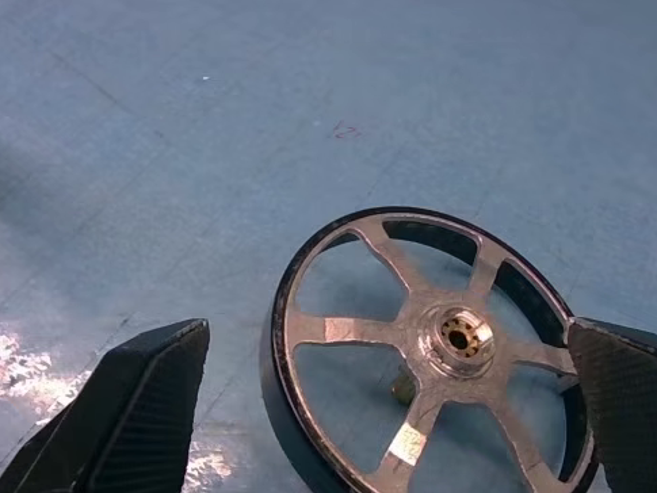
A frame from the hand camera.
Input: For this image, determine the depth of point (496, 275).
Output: 167 millimeters
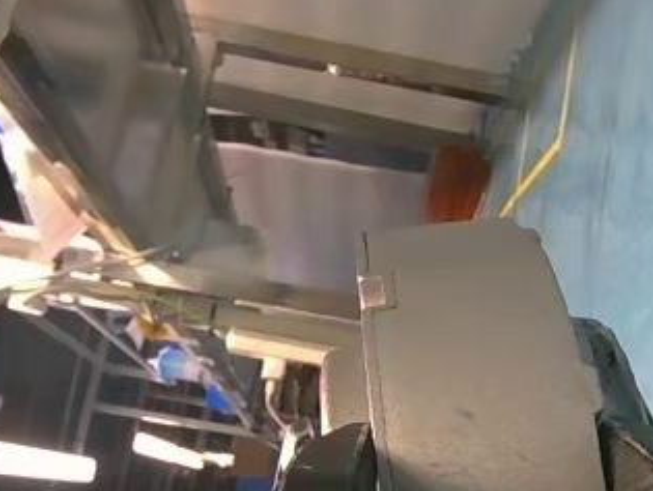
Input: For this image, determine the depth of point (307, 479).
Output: 77 millimeters
